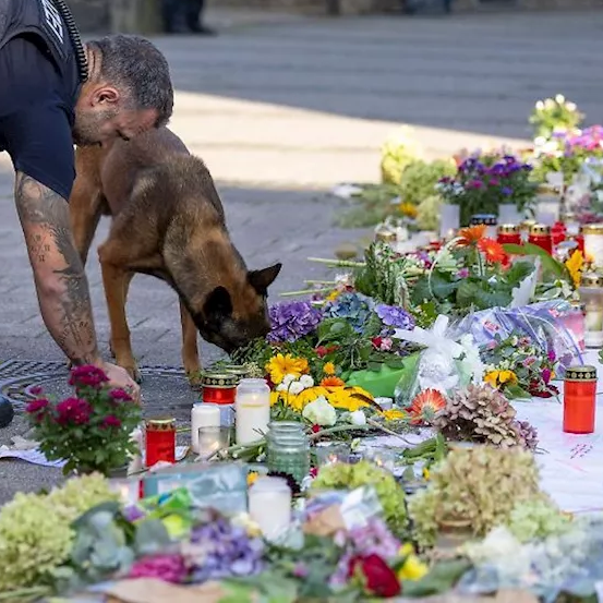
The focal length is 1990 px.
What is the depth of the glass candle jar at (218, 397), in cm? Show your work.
Opposite edges: (209, 371), (209, 426)
Real size ~ 15.3 cm
Apparent size = 426 - 371 = 55 px
Depth = focal length * real size / apparent size = 1990 * 15.3 / 55 = 553.6 cm
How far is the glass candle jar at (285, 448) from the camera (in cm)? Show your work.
Opposite edges: (296, 421), (296, 482)
Real size ~ 15.3 cm
Apparent size = 482 - 421 = 61 px
Depth = focal length * real size / apparent size = 1990 * 15.3 / 61 = 499.1 cm
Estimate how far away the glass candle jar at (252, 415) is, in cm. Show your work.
Opposite edges: (251, 377), (251, 444)
Real size ~ 17.4 cm
Apparent size = 444 - 377 = 67 px
Depth = focal length * real size / apparent size = 1990 * 17.4 / 67 = 516.8 cm
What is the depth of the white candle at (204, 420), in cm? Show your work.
Opposite edges: (206, 403), (203, 454)
Real size ~ 13.5 cm
Apparent size = sqrt((206 - 203)**2 + (454 - 403)**2) = 51 px
Depth = focal length * real size / apparent size = 1990 * 13.5 / 51 = 526.8 cm
